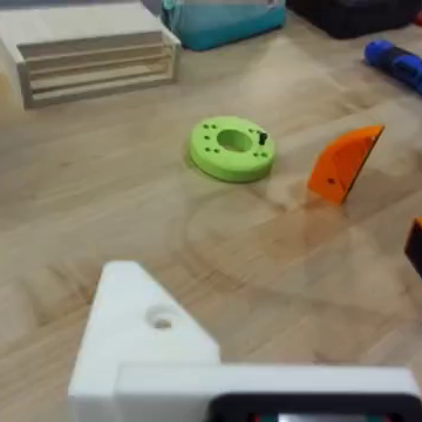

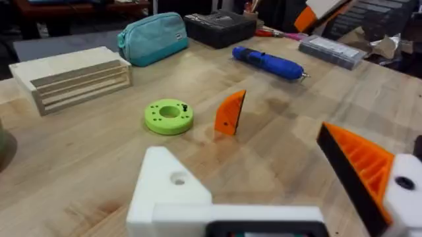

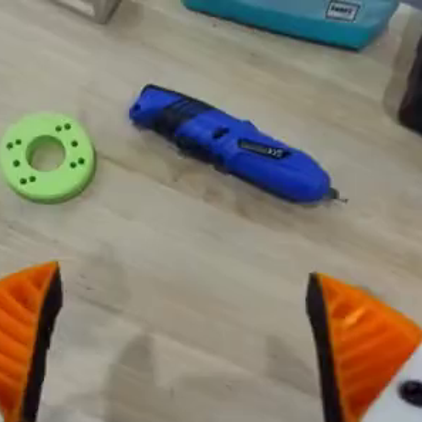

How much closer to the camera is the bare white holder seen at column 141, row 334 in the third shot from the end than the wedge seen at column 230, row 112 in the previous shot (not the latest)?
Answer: 30.5 centimetres
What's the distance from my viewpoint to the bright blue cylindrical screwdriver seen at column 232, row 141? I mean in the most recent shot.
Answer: 49.0 centimetres
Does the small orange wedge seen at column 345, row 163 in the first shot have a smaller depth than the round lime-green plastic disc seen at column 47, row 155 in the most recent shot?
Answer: yes
